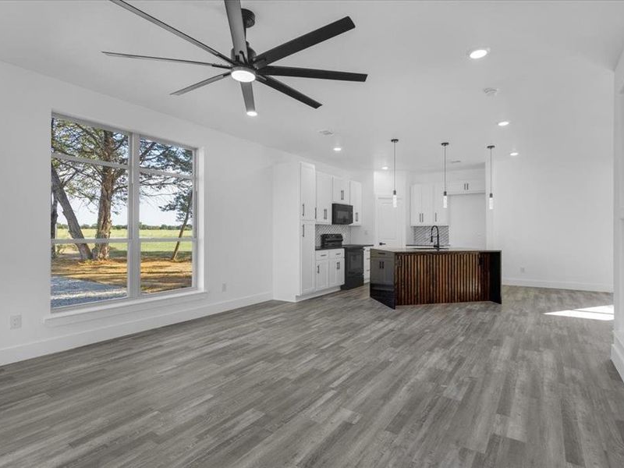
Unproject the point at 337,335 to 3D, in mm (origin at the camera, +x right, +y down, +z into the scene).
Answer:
(305, 1195, 3984)

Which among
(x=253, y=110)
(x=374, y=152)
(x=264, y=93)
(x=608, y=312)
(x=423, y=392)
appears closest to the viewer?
(x=423, y=392)

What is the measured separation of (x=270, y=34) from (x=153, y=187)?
9.36 feet

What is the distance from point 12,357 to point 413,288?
506 centimetres

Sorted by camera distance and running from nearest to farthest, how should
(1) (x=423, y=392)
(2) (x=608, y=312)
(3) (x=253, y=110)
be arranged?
(1) (x=423, y=392) < (3) (x=253, y=110) < (2) (x=608, y=312)

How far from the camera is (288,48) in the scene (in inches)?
88.6

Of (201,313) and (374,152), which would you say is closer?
(201,313)

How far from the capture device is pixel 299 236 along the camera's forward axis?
19.9 feet

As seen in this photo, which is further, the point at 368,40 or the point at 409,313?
the point at 409,313

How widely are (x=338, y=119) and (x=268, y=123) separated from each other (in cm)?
101

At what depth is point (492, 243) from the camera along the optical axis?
7494mm

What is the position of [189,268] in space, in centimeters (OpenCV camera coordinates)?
(-181, 52, 511)

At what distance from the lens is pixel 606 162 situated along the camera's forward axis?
6.71 m

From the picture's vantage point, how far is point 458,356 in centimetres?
322

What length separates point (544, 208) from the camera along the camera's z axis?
7.21m

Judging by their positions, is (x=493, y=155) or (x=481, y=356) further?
(x=493, y=155)

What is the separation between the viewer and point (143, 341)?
154 inches

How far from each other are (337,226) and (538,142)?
166 inches

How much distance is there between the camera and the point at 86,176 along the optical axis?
13.2 ft

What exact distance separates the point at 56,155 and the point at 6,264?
122cm

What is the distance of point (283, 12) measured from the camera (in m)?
2.42

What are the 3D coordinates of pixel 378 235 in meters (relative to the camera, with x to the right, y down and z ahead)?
(1.71, 0.03, 8.58)

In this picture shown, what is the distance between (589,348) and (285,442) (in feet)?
11.1
